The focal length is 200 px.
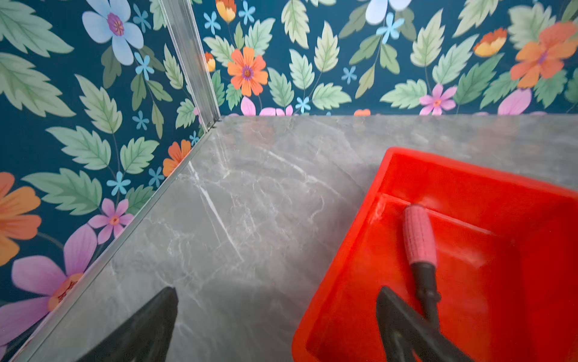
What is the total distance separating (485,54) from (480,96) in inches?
2.58

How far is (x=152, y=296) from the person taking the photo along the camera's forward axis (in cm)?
18.9

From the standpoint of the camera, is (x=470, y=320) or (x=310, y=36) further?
(x=310, y=36)

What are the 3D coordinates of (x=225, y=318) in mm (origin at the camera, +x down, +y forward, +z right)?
(107, 170, -46)

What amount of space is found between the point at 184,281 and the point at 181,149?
1.020ft

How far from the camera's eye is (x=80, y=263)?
0.265 m

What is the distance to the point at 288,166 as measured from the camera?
31.4 cm

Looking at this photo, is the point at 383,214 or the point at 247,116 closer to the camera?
the point at 383,214

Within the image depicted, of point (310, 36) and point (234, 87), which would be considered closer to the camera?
point (310, 36)

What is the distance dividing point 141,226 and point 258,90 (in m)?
0.347

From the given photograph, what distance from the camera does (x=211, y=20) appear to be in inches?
15.88

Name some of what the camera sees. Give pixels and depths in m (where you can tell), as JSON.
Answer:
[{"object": "aluminium frame post", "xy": [193, 62], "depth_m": 0.446}, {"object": "screwdriver", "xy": [419, 235], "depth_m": 0.177}, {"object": "bin", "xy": [353, 244]}]

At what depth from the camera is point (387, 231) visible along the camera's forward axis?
8.26 inches

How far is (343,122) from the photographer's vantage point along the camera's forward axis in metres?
0.395

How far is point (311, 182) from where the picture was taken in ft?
0.920

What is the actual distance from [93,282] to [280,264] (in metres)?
0.195

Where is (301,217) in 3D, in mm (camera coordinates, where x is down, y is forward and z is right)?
(40, 238, 25)

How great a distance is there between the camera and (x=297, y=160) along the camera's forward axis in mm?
322
